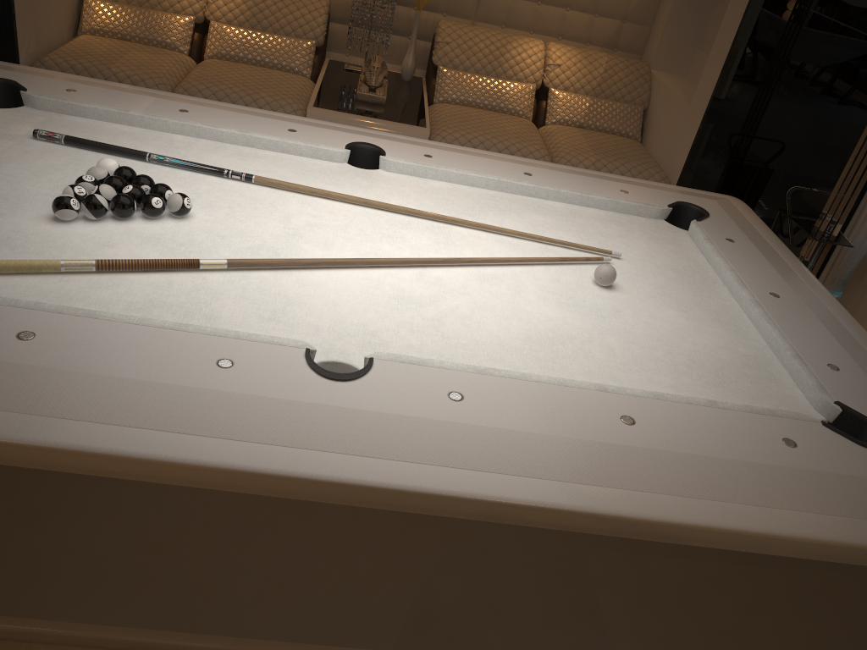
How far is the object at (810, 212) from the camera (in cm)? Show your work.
Opposite edges: (790, 244), (852, 244)
Physical size: about 29.5 cm
Size in the image = 852 - 790 = 62 px
Focal length: about 750 px
Depth = focal length * physical size / size in the image = 750 * 29.5 / 62 = 356.9 cm
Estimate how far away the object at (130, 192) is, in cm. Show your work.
Opposite edges: (51, 205), (191, 200)
Physical size: about 33.3 cm
Size in the image = sqrt((191 - 51)^2 + (205 - 200)^2) = 140 px
Depth = focal length * physical size / size in the image = 750 * 33.3 / 140 = 178.4 cm
